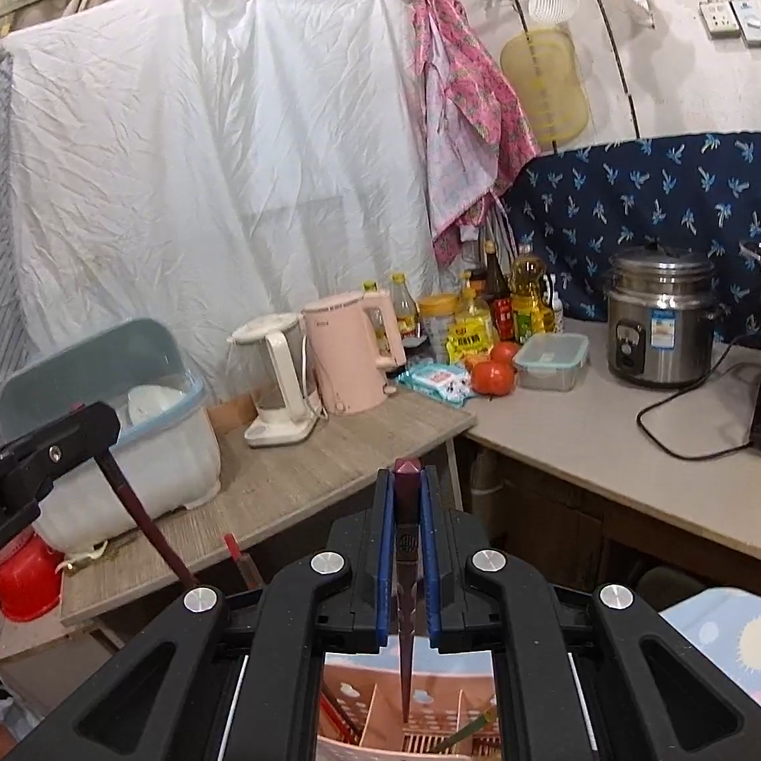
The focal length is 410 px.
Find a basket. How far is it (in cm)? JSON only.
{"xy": [447, 700], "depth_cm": 23.4}
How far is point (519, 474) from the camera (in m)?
0.87
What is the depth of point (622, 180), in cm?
85.2
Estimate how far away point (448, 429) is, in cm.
72.4
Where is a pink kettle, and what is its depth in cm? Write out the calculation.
Location: (348, 362)
Edges: (344, 293), (370, 408)
Size in pixels = √((370 - 344)² + (408 - 293)²) = 118 px
True size ≈ 24.2 cm
Depth = focal length × true size / size in pixels = 410 × 24.2 / 118 = 84.1 cm
